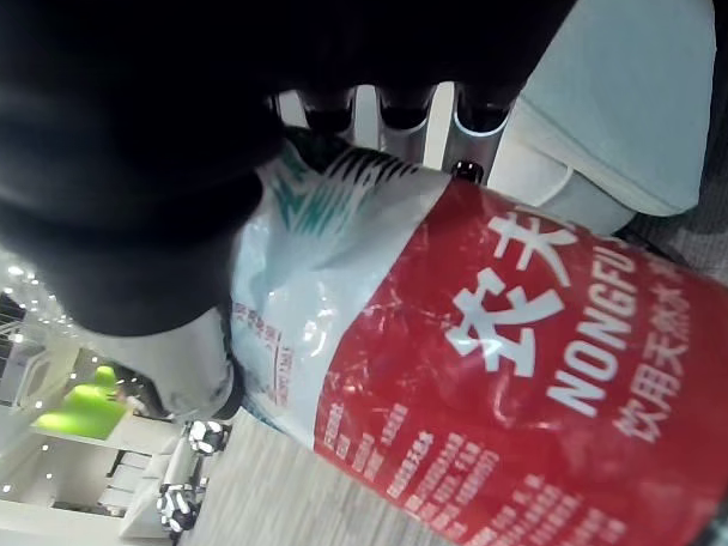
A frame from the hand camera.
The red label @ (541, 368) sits 54 mm from the camera.
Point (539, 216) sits 67 mm from the camera.
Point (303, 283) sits 66 mm from the camera.
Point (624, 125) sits 417 mm from the camera.
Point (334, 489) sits 1235 mm from the camera.
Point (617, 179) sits 399 mm from the camera.
